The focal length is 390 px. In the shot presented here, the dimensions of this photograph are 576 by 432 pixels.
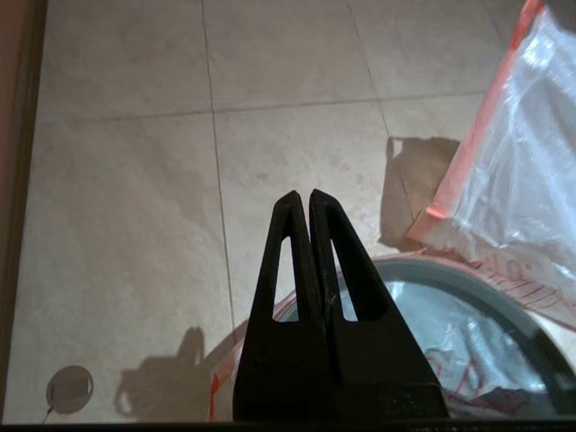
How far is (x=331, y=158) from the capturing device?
2.310 ft

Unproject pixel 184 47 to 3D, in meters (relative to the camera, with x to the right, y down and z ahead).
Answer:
(-0.209, -0.338, 0.779)

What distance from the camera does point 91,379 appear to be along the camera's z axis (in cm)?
51.2

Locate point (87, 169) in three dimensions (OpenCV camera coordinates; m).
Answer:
(-0.339, -0.078, 0.643)

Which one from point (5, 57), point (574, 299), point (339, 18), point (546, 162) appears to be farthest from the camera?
point (339, 18)

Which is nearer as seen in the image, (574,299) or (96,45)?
(574,299)

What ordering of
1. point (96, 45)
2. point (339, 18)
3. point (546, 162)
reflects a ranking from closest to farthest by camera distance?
point (546, 162) → point (96, 45) → point (339, 18)

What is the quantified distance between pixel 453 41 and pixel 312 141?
426 mm

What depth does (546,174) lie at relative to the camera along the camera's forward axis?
0.434m

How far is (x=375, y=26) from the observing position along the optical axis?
86.4 cm

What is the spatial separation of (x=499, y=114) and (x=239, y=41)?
56.2 centimetres

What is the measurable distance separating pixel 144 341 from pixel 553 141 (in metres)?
0.564

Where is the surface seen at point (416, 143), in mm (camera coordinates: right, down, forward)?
(236, -133, 735)

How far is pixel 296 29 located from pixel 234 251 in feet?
1.701

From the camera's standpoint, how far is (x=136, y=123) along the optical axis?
2.266 feet

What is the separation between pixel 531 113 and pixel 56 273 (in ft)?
2.140

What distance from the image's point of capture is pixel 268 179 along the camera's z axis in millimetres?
673

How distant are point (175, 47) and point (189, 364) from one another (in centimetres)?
60.3

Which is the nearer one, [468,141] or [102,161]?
[468,141]

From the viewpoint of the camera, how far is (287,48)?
810 mm

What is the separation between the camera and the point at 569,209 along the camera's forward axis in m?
0.442

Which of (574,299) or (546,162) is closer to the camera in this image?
(546,162)

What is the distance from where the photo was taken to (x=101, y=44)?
2.480 ft
